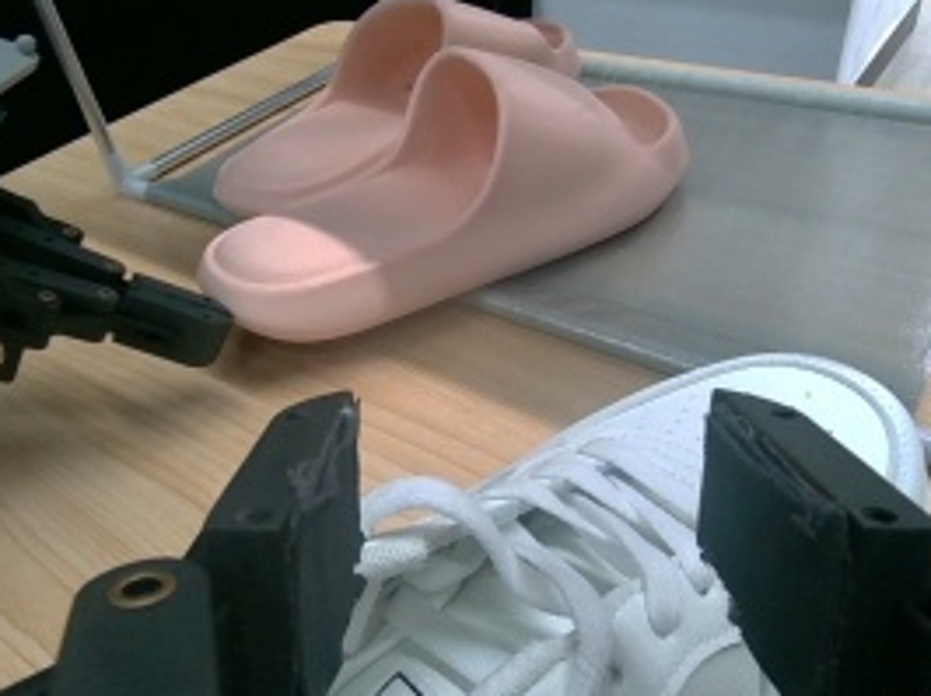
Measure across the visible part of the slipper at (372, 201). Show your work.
Actual size ≈ 23.4 cm
Endpoints: (201, 265), (654, 97)
Size in pixels = √((654 - 201)² + (265 - 97)²) = 483 px
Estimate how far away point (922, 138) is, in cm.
39.8
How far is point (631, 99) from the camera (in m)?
0.383
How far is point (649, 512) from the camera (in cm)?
16.0
